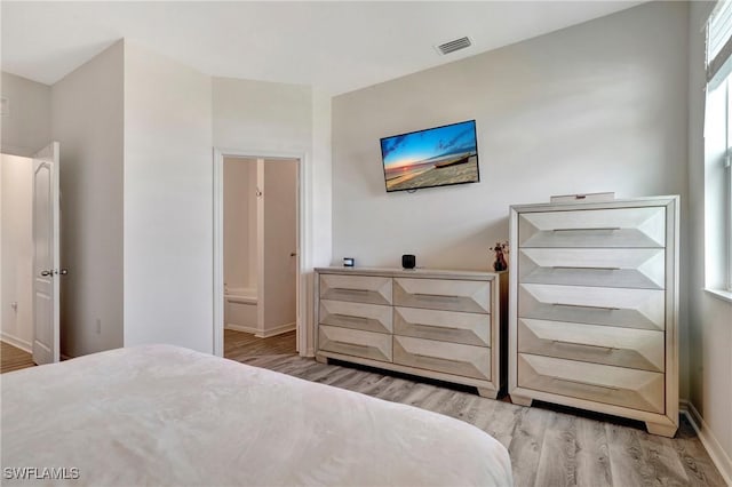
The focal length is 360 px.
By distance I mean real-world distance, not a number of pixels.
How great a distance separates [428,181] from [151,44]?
2572mm

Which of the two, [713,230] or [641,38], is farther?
[641,38]

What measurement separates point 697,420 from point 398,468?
2.44 meters

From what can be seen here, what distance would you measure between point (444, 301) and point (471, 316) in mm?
232

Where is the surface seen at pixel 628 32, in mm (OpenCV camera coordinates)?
(1848, -1485, 2527)

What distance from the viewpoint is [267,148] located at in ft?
11.8

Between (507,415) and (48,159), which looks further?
(48,159)

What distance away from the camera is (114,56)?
9.66 ft

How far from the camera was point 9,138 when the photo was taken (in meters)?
3.40

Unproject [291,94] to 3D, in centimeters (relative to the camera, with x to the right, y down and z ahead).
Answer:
(-77, -153, 369)

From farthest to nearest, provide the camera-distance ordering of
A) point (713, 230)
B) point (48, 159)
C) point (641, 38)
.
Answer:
point (48, 159) → point (641, 38) → point (713, 230)

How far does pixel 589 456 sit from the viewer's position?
1.88 meters

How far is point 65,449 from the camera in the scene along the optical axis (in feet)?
2.72

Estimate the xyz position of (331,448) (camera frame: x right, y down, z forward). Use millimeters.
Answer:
(-82, 481, 841)

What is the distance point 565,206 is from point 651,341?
3.02 ft

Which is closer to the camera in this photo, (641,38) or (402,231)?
(641,38)

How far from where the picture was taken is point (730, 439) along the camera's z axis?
1698mm

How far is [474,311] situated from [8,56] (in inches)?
176

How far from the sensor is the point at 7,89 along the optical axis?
341cm

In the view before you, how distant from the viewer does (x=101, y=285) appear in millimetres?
3029

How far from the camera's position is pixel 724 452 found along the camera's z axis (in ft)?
5.75

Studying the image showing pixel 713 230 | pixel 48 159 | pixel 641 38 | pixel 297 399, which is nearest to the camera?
pixel 297 399

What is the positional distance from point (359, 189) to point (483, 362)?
2.05 meters
